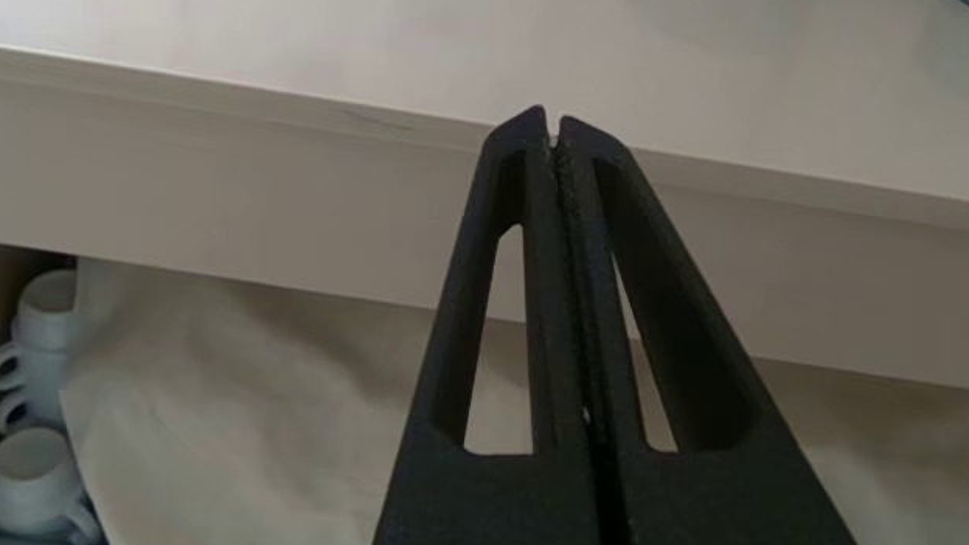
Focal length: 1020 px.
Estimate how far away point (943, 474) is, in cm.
68.5
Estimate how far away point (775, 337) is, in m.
0.453
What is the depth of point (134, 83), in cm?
39.7
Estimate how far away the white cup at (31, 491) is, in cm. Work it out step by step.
Physical size ≈ 7.9 cm
Endpoints: (11, 436), (49, 539)
Size in the image = √((49 - 11)² + (539 - 436)²) = 110 px
Depth = focal length · physical size / size in the image = 1020 · 7.9 / 110 = 73.3 cm
